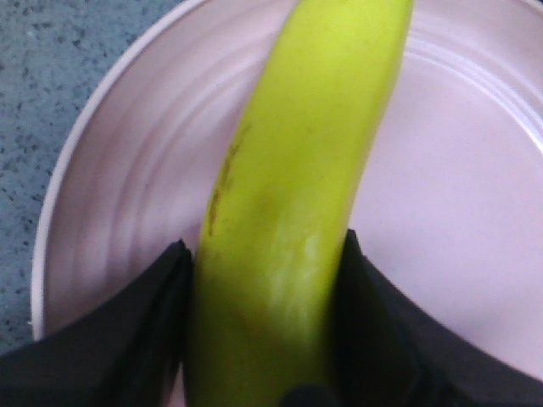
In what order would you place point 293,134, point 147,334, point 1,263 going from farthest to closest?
point 1,263 → point 293,134 → point 147,334

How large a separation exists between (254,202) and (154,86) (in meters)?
0.050

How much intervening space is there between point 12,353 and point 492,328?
135mm

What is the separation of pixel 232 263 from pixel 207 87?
0.198 ft

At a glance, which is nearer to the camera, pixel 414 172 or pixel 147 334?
pixel 147 334

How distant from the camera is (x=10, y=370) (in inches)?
2.39

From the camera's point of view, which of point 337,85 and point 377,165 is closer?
point 337,85

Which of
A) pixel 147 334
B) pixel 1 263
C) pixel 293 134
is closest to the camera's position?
pixel 147 334

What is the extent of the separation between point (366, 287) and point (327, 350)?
22 millimetres

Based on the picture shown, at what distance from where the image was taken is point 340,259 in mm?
115

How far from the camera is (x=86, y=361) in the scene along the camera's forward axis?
0.064m

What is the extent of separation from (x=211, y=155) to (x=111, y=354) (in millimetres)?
79

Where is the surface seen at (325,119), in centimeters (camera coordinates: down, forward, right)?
(-1.8, 11.2, 1.4)

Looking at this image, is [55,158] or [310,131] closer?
[310,131]

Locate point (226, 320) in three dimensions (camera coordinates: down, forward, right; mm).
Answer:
(34, 103, -11)

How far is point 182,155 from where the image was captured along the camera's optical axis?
134 mm

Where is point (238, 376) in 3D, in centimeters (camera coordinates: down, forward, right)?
(4.6, 10.0, -0.8)

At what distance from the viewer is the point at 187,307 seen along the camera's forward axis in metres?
0.110

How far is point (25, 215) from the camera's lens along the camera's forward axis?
0.134 metres

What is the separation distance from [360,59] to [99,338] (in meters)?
0.094

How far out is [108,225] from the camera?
0.409 feet

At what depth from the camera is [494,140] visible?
0.145 metres

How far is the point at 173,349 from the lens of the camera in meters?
0.099
